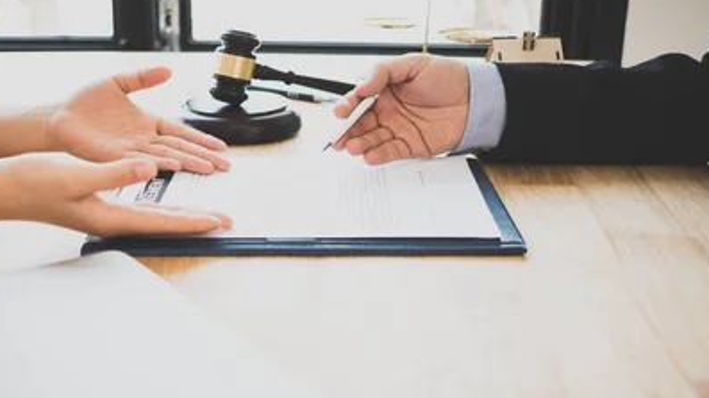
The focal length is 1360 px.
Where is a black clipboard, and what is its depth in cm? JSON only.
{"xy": [327, 245], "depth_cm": 93.9}
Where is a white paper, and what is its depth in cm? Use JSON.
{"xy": [333, 199], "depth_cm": 102.2}
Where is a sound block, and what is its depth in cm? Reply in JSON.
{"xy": [243, 118], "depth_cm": 118.3}
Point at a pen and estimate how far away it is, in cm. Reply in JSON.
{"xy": [297, 95], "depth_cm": 135.0}
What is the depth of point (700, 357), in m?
0.809
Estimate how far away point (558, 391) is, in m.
0.782
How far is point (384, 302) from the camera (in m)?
0.870
